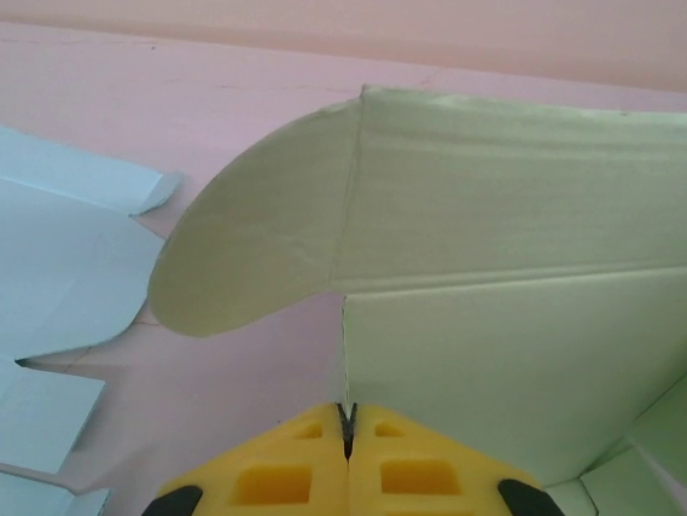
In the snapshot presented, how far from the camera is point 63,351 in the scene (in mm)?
214

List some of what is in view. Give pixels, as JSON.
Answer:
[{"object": "paper box", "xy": [524, 268]}]

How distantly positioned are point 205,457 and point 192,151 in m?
0.201

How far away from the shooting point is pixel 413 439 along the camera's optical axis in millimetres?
76

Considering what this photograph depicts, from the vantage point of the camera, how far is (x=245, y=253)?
84 millimetres

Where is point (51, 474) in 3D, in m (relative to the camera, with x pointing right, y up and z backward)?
(-0.113, -0.083, -0.182)

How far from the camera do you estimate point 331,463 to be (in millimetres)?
69

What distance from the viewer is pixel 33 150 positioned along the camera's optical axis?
0.941 ft

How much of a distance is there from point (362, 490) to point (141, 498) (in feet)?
0.519

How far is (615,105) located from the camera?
1.629ft

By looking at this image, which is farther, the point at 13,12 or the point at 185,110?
the point at 13,12

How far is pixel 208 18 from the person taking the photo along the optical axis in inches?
16.10

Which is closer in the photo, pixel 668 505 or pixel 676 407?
pixel 676 407

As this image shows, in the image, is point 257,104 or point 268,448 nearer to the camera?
point 268,448

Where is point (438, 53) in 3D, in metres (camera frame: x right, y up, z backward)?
(0.096, 0.206, -0.476)

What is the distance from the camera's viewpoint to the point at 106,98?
0.336 metres

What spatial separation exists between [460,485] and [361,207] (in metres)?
0.046

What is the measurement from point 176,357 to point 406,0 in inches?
14.79
